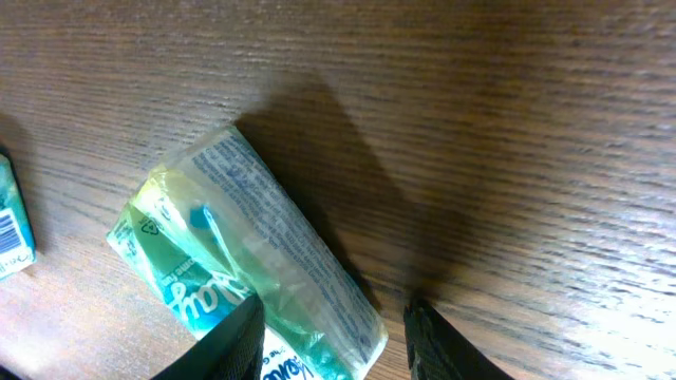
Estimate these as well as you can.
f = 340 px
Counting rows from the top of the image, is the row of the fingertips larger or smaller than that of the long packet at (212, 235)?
larger
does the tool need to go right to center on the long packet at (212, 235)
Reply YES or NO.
NO
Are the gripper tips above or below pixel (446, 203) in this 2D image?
below
